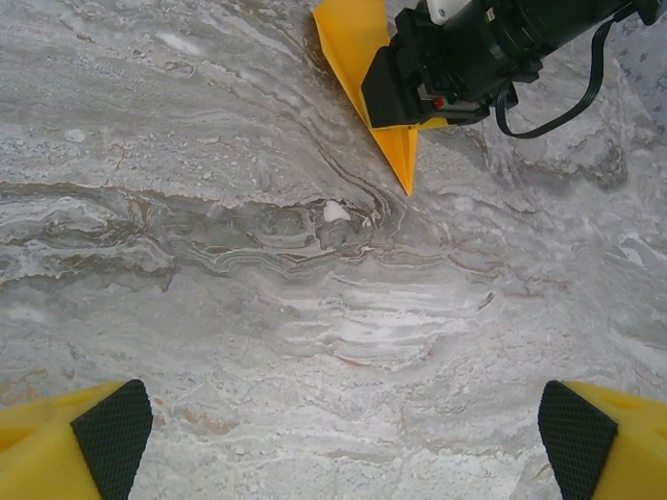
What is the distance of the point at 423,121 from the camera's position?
29.8 cm

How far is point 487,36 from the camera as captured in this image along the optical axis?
0.248 meters

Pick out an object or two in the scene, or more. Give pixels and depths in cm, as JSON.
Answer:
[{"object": "plane", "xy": [360, 42], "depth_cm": 35.4}]

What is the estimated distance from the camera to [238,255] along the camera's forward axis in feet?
0.890

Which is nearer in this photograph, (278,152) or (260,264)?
(260,264)

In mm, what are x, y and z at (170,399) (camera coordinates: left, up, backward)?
(93, -82, -225)

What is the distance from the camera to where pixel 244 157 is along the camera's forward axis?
30.2 centimetres

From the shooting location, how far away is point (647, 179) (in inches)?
21.12

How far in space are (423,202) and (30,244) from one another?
0.282 m

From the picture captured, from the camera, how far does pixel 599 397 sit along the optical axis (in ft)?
0.258

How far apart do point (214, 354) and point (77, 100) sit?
191 mm

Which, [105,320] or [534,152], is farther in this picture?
[534,152]

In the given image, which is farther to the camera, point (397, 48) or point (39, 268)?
point (397, 48)

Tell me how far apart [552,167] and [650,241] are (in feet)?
0.516

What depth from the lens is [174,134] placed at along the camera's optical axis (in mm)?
286

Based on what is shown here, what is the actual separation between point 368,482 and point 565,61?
1.975ft

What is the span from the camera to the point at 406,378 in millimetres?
287

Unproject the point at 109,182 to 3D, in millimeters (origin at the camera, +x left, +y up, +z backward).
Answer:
(144, 43, -256)
